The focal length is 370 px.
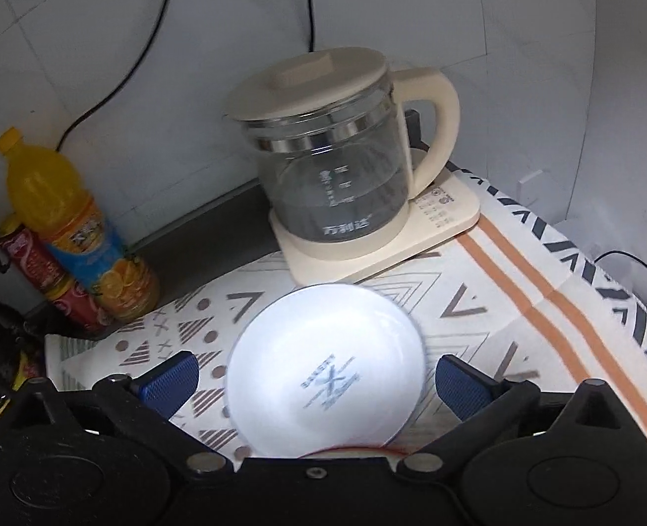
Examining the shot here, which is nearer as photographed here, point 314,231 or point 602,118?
point 314,231

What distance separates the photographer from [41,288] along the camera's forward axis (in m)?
0.370

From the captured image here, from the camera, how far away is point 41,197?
29.0 cm

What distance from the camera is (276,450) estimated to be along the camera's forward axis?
0.941 feet

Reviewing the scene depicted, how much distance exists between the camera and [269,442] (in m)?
0.293

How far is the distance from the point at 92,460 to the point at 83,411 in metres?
0.033

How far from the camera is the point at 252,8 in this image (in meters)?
0.342

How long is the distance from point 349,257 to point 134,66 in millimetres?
311

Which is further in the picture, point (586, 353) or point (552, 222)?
point (552, 222)

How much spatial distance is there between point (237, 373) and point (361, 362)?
115mm

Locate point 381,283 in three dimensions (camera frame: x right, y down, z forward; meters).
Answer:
(0.061, 0.021, 0.381)

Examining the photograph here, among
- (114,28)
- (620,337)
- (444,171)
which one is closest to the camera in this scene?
(620,337)

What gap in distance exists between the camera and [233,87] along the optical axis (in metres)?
0.399

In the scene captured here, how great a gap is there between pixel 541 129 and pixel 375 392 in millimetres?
707

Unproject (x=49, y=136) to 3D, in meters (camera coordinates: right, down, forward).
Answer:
(-0.320, -0.150, 0.326)

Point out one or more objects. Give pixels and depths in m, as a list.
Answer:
- pale tiled wall (528,29): 0.492 m

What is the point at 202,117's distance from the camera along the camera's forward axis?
1.338 ft

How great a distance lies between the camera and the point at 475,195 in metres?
0.398
